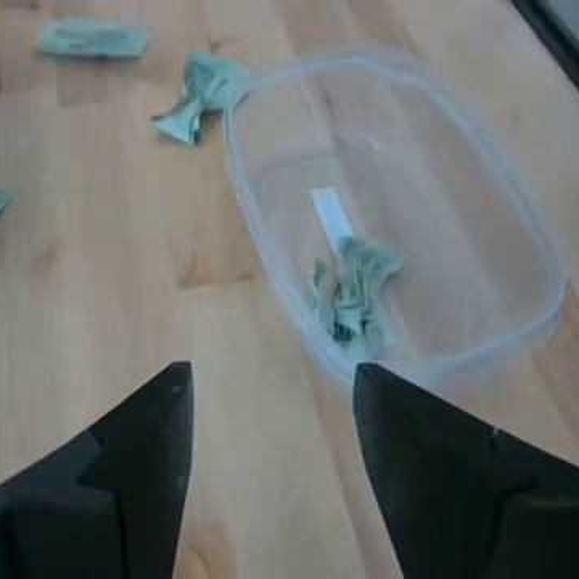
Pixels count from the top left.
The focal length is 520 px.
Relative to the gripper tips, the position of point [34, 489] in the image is lower.
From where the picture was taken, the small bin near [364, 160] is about 257 millimetres away.
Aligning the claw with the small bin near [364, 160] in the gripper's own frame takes 56 millimetres to the right and 30 millimetres up.
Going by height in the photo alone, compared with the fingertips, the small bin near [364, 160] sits higher.
